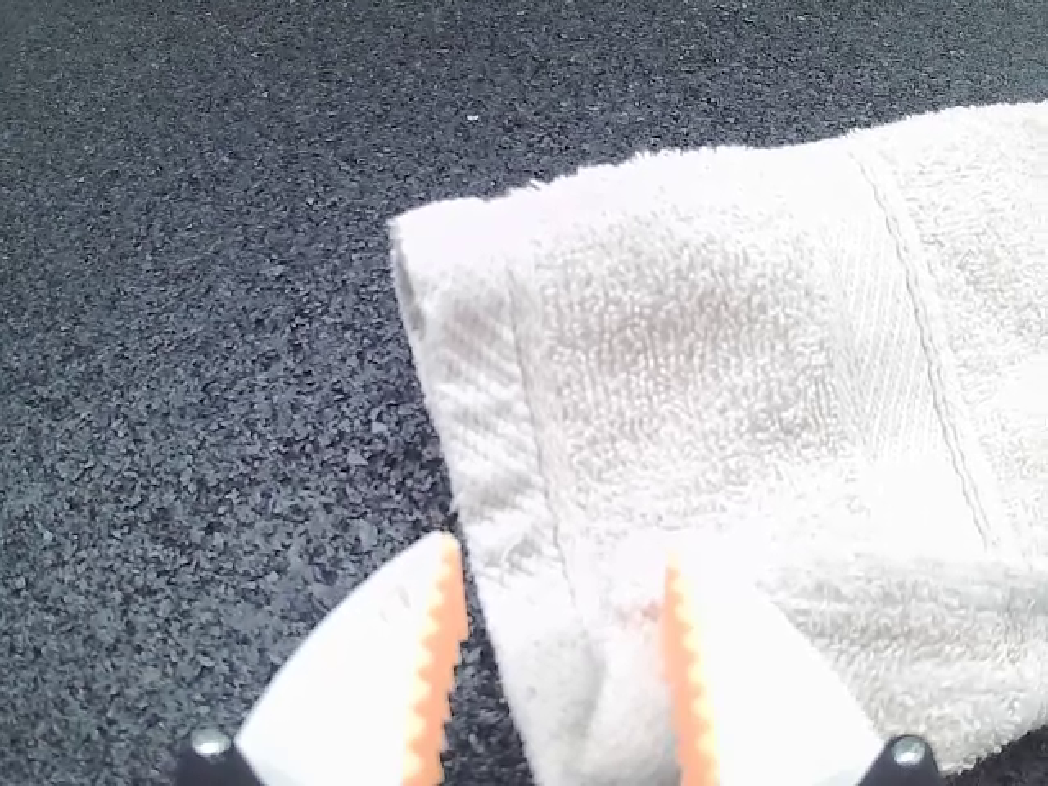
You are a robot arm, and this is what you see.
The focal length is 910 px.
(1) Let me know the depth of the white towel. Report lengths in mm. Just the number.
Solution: 140
